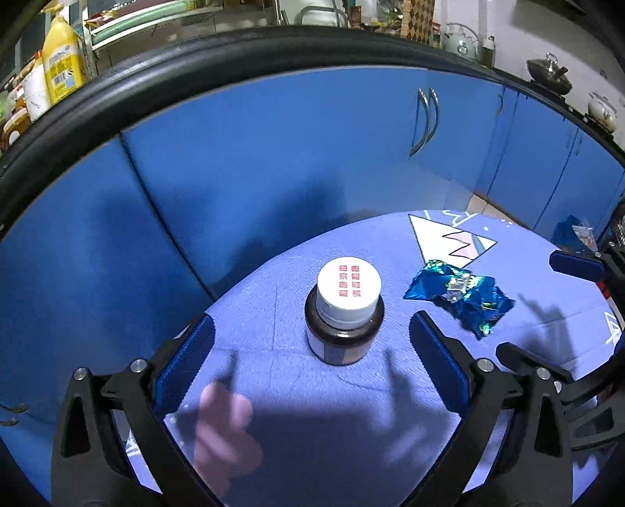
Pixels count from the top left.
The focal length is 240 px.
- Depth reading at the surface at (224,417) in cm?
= 11.9
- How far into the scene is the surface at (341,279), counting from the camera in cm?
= 10.7
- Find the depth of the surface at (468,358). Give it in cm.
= 6.9
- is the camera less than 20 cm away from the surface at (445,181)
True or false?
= false
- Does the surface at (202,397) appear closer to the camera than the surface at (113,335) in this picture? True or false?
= true
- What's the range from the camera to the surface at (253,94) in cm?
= 13.6
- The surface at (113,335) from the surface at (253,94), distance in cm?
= 23.2
